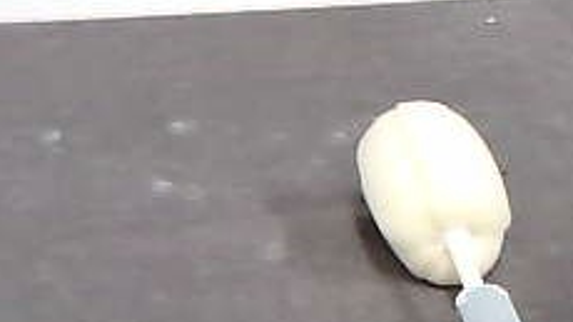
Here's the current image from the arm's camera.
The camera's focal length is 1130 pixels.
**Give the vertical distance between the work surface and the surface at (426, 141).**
about 0.051 m

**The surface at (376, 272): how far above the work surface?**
about 0.000 m

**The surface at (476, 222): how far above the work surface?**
about 0.030 m

